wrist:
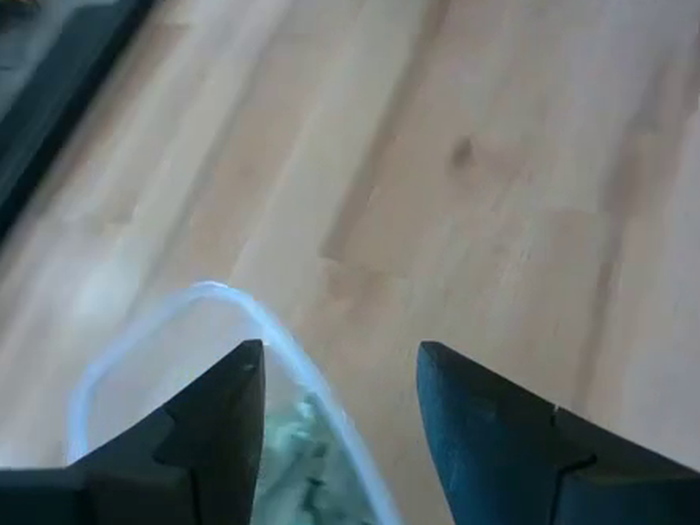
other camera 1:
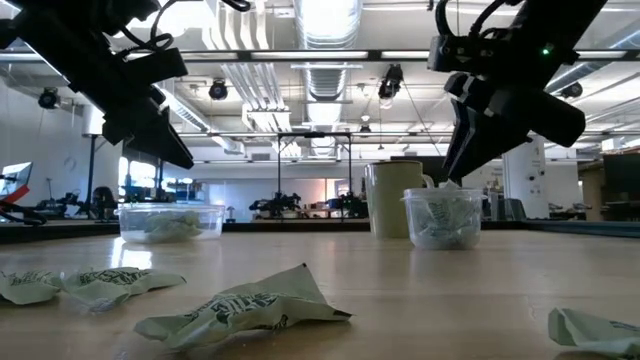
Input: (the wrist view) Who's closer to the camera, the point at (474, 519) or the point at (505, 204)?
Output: The point at (474, 519)
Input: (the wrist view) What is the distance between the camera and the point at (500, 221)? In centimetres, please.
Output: 22.4 cm
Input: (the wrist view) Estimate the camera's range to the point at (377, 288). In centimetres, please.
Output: 22.6 cm
